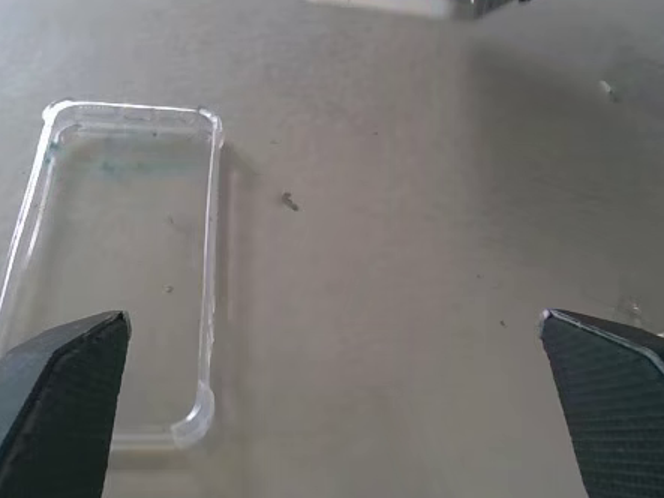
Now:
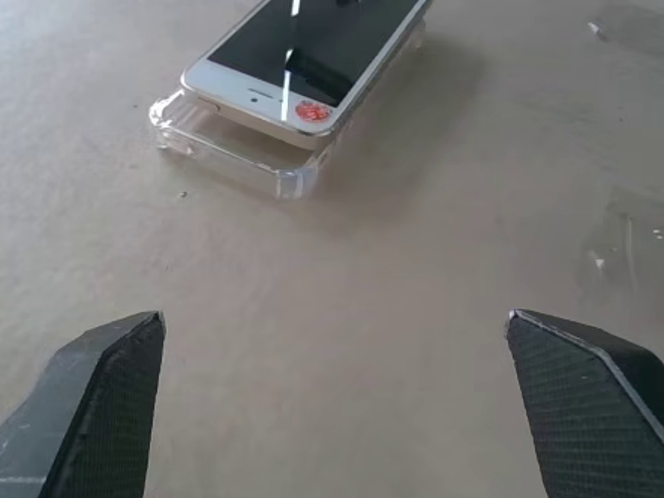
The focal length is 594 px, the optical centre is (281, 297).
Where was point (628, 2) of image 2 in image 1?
[642, 54]
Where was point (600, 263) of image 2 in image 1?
hidden
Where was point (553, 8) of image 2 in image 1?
[565, 61]
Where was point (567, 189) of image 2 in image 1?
[577, 285]
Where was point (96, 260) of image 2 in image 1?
hidden
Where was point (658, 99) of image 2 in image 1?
out of view
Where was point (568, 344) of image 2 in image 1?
on the gripper
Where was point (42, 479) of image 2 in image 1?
on the gripper
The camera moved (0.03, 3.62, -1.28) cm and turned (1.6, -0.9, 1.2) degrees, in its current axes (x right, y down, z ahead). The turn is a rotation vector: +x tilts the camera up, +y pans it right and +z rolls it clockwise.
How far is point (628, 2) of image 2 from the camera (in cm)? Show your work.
In image 1: (642, 54)
Lens distortion: too large to triangulate
Depth ≈ 28.9 cm
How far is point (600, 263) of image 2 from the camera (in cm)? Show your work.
In image 1: hidden, so can't triangulate
Depth ≈ 18.1 cm
